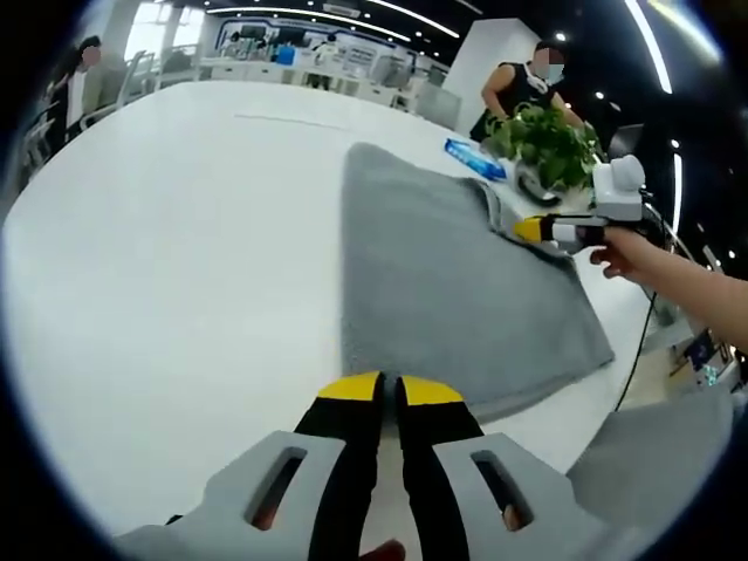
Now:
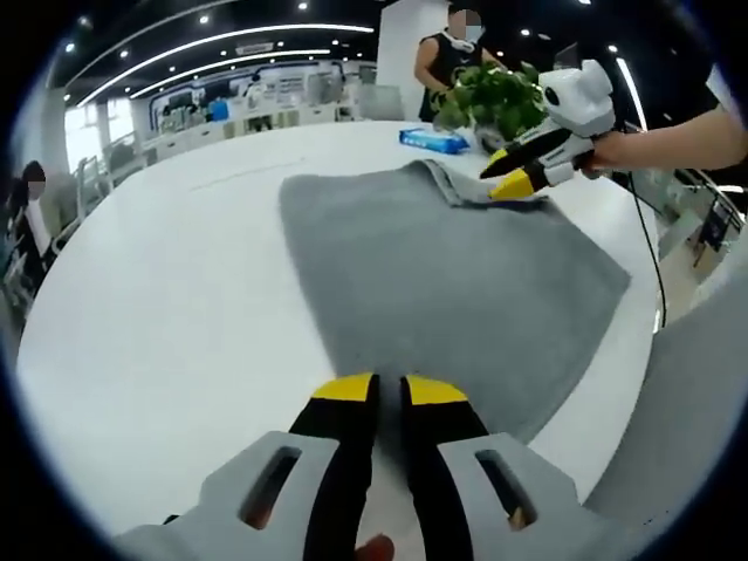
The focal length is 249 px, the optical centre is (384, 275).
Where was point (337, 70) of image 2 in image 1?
[410, 61]
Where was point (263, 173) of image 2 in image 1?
[311, 128]
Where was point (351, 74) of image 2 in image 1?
[422, 69]
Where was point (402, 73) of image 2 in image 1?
[469, 86]
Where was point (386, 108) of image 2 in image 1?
[442, 113]
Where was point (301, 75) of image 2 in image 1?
[374, 52]
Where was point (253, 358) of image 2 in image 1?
[250, 284]
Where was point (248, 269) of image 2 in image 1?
[271, 205]
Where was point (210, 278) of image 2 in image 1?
[232, 199]
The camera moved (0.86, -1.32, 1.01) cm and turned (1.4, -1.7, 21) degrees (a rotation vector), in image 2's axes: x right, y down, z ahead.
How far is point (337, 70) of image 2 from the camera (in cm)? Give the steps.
In image 1: (410, 61)
Lens distortion: too large to triangulate
Depth by eye ≈ 400.9 cm
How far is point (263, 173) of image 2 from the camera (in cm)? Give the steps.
In image 1: (311, 128)
Lens distortion: too large to triangulate
Depth by eye ≈ 37.7 cm
